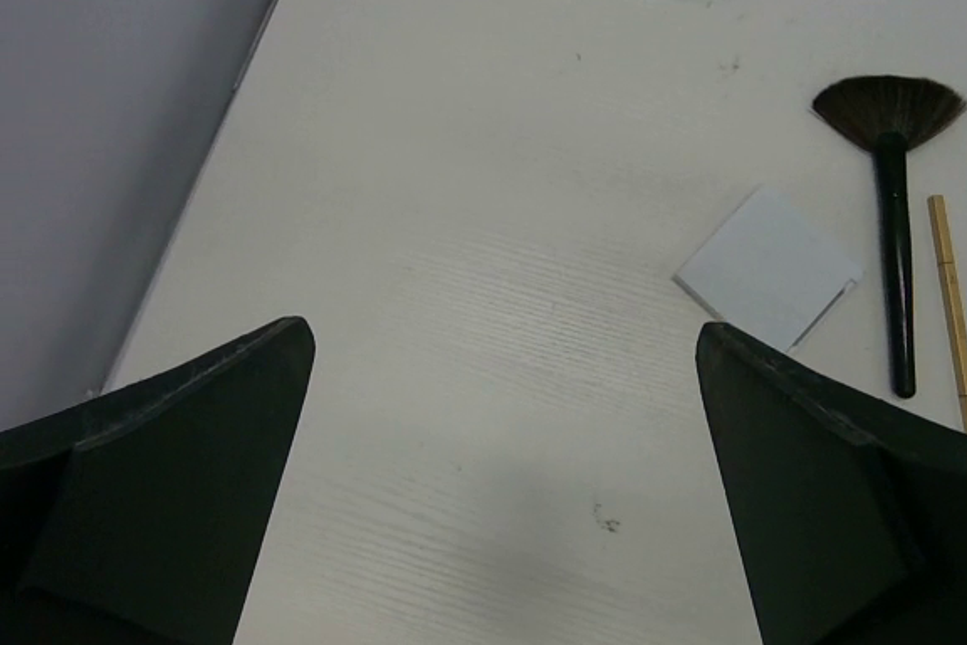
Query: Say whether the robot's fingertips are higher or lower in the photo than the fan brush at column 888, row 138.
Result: The robot's fingertips are lower in the photo.
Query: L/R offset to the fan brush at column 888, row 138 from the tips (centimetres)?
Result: In the left-right direction, the fan brush at column 888, row 138 is displaced from the claw by 21.0 centimeters right.
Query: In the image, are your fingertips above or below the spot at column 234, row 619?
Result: The fingertips appear above the spot at column 234, row 619 in the image.
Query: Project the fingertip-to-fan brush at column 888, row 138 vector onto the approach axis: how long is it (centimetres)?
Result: The gripper's remaining advance to be level with the fan brush at column 888, row 138 is 20.8 centimeters.
